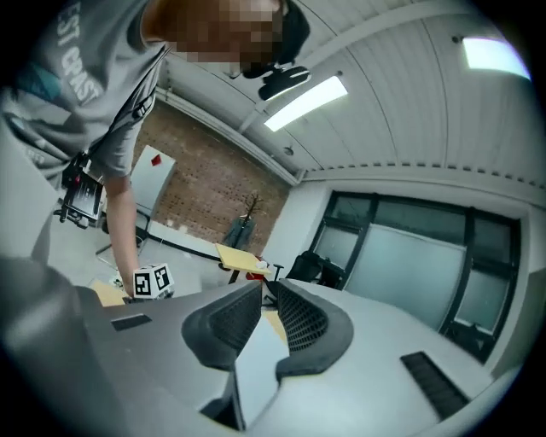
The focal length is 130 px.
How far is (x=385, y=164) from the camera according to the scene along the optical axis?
1648mm

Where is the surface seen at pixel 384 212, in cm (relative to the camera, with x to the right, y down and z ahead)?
(208.0, -8.2, 191.2)

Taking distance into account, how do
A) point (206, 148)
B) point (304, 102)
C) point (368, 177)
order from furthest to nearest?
point (206, 148) → point (368, 177) → point (304, 102)

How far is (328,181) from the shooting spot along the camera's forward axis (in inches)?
105.83

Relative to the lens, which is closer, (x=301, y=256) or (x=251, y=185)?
(x=301, y=256)

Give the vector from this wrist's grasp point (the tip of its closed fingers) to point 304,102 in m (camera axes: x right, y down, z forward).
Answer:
(0.362, -1.261, 0.977)

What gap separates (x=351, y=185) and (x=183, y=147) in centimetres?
344.7

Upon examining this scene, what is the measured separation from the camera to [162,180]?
1593 mm

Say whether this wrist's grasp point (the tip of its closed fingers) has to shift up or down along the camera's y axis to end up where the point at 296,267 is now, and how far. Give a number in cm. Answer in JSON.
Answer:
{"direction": "down", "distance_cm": 87.1}

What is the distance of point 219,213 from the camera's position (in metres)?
2.766

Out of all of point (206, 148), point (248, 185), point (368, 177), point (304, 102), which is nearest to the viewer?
point (304, 102)

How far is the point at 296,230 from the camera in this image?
286.0 cm

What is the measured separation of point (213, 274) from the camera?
7.371ft

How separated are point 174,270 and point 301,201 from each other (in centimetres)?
299.6

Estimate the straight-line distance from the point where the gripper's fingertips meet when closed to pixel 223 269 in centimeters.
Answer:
296.5

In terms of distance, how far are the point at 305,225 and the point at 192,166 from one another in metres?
2.678

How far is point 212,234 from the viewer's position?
276.9 centimetres

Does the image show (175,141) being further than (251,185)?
No

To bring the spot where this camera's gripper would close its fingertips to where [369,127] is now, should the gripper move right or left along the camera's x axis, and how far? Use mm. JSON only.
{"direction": "right", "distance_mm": 1318}

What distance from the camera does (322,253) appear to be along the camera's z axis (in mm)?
2513

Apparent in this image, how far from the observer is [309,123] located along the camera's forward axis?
172.5 cm

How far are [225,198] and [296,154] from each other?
186.9cm

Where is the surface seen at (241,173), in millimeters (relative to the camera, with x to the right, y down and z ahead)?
(-683, -987, 2840)

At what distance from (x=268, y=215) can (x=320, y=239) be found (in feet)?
4.774

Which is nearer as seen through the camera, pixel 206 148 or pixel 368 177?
pixel 368 177

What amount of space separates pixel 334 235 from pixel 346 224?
1.088 feet

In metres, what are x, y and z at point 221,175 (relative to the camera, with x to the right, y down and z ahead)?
(-1.070, -0.895, 2.629)
